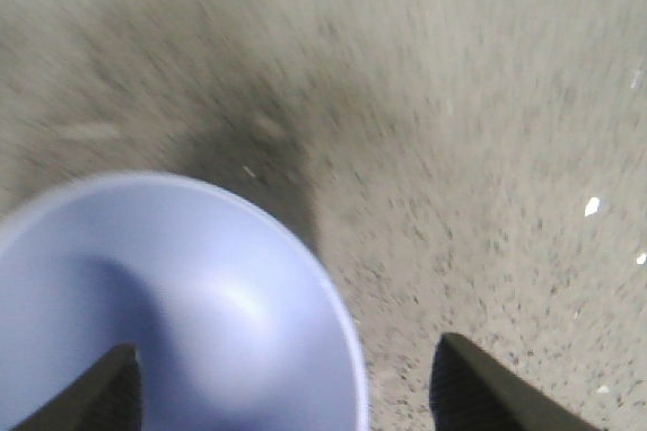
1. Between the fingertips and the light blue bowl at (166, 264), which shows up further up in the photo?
the light blue bowl at (166, 264)
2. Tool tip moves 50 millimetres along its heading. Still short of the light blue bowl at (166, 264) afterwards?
yep
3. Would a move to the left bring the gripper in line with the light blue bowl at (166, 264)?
yep
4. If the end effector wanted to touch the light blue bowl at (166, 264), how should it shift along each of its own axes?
left: 53 millimetres, down: 29 millimetres and forward: 126 millimetres
